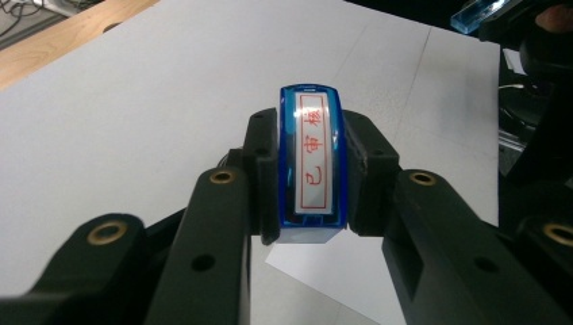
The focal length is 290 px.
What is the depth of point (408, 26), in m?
0.46
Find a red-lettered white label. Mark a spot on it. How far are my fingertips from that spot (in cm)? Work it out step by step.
Where the fingertips would meet: at (299, 149), depth ~ 10.8 cm
Red-lettered white label: at (312, 198), depth ~ 9.9 cm
Ahead = object depth - fingertip depth = 9.9 - 10.8 = -0.9 cm
Right of the fingertips ~ 0.4 cm
Down from the fingertips ~ 1.7 cm
Straight-line distance = sqrt(ahead**2 + right**2 + down**2) = sqrt((-0.9)**2 + 0.4**2 + 1.7**2) = 2.0 cm
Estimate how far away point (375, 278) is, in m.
0.22
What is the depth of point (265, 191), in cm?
8.8
